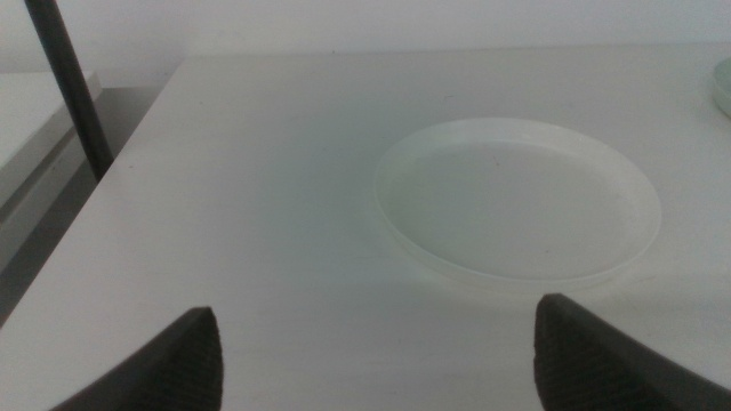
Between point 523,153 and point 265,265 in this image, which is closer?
point 265,265

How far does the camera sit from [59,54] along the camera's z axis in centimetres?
36.8

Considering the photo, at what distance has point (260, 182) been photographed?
0.403 m

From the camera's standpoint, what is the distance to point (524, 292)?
0.300 meters

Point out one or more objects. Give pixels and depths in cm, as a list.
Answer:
- white bowl (520, 207): 36.5 cm
- dark post (70, 80): 38.2 cm

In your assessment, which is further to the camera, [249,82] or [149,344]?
[249,82]

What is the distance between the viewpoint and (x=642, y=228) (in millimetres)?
334

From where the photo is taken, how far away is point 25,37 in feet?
1.954

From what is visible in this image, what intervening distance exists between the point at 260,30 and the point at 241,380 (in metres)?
0.450

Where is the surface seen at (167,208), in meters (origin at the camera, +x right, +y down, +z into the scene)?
(-0.144, 0.002, 0.378)

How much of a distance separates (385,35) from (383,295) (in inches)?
15.31

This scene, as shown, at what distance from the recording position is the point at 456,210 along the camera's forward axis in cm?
36.5

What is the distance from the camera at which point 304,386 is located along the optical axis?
25.7 centimetres

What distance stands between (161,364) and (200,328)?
16 mm

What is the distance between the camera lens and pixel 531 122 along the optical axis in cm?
42.9

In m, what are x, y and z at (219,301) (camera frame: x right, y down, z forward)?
(-0.085, 0.057, 0.305)

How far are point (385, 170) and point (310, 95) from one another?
0.560ft

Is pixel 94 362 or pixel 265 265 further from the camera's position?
pixel 265 265
